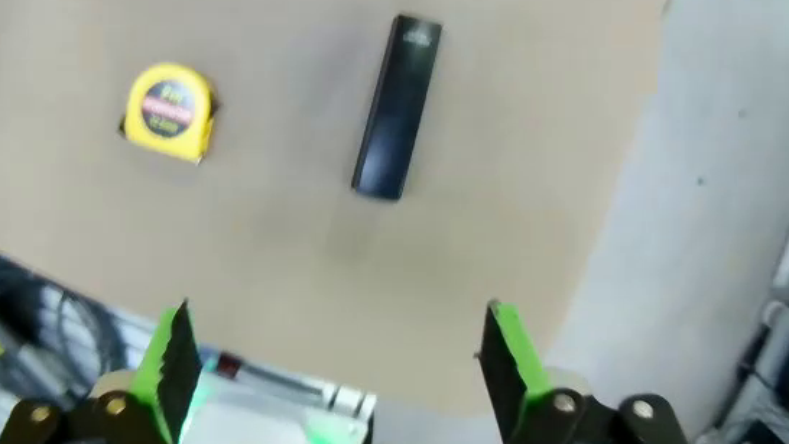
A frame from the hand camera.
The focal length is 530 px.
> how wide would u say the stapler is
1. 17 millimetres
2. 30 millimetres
2
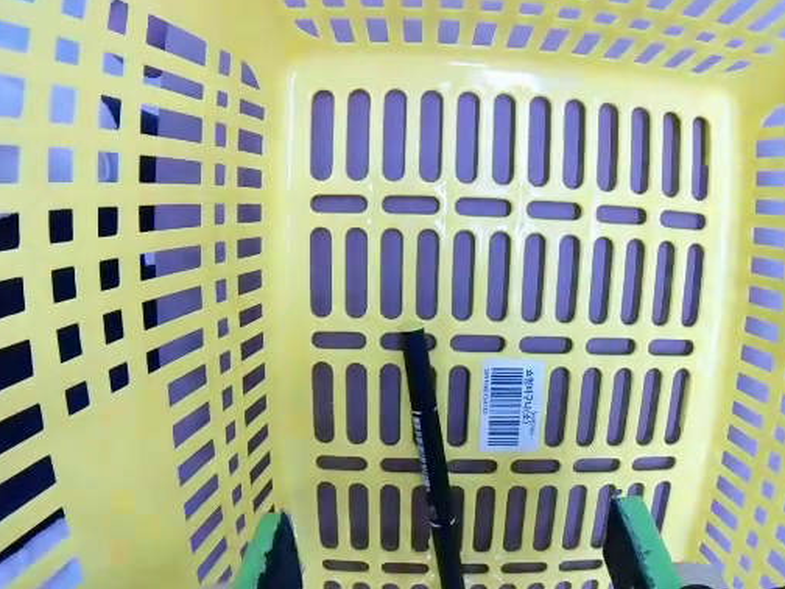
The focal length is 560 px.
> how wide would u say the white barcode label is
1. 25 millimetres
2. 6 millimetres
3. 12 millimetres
1
